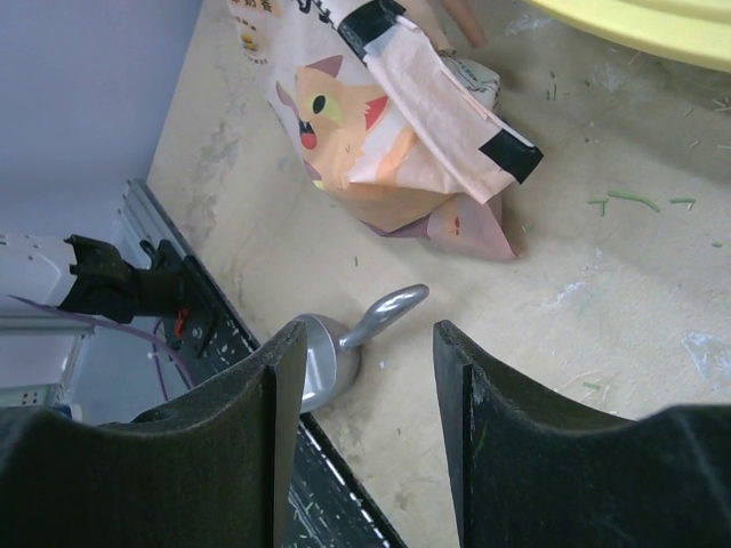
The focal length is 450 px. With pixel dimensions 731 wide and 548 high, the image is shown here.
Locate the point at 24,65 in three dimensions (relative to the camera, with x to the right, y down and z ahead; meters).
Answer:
(-0.470, -0.289, 0.598)

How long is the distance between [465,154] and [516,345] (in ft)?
0.467

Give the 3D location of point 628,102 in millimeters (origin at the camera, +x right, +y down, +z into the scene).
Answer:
(152, -106, 264)

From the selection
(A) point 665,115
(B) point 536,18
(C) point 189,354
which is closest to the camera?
(A) point 665,115

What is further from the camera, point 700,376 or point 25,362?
point 25,362

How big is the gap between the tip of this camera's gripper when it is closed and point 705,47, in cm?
16.6

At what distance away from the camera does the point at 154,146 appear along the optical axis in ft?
2.485

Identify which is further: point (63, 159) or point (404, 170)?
point (63, 159)

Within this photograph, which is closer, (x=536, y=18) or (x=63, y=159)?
(x=536, y=18)

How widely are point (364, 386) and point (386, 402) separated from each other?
2.7 centimetres

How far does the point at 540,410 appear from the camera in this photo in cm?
7.5

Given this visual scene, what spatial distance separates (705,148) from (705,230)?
4.4cm

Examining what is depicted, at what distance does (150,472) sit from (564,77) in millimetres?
323

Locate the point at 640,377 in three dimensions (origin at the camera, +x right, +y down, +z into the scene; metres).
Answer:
(0.151, 0.055, 0.251)

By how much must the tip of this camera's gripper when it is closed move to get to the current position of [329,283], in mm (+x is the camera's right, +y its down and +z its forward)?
(-40, -12, 279)

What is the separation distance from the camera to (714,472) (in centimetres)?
3.2

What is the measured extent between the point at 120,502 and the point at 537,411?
0.060 metres

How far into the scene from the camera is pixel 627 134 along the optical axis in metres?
0.264

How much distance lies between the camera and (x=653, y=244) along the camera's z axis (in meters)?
0.251

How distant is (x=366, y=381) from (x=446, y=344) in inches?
10.91

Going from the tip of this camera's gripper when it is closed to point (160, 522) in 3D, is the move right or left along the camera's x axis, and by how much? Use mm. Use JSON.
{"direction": "left", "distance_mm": 25}

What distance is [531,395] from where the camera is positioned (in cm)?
8.4

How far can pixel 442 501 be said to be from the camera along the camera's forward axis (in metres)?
0.331

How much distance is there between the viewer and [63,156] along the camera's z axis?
2.250 feet

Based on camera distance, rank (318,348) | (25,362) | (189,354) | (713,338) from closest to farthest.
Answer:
(713,338) → (318,348) → (189,354) → (25,362)

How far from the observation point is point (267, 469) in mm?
93

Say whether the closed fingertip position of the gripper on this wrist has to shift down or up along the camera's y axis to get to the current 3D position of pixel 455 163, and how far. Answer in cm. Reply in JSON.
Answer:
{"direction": "up", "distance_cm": 7.3}
